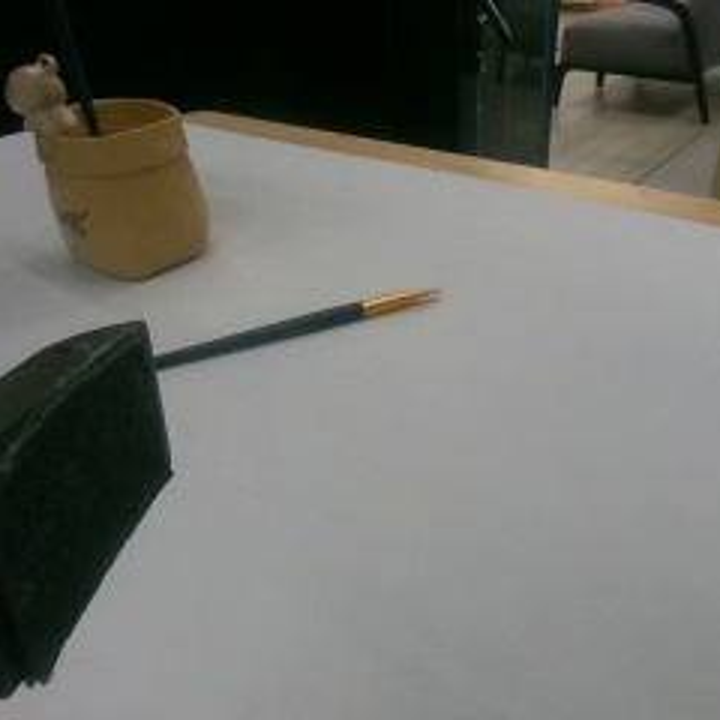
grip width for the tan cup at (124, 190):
7cm.
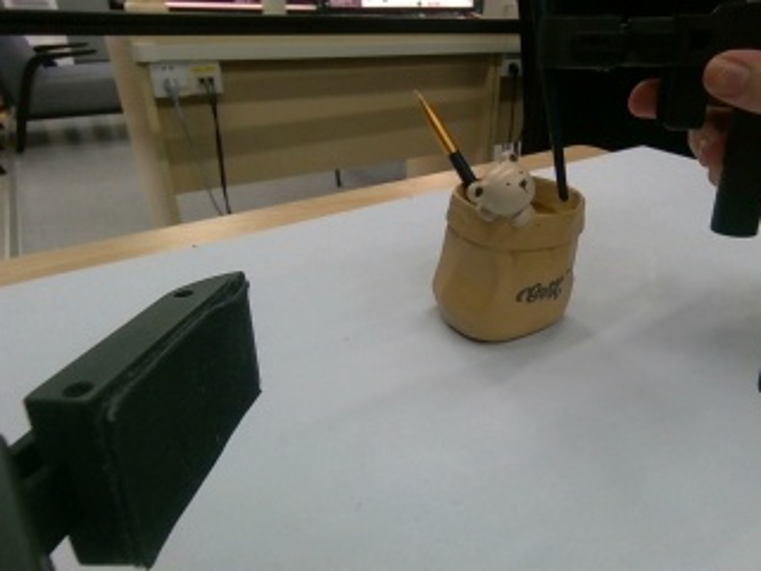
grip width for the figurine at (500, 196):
3cm.
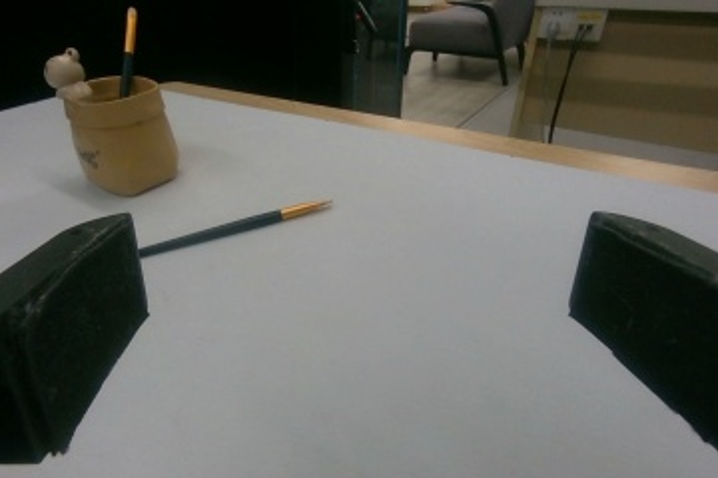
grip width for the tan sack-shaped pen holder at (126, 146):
7cm.
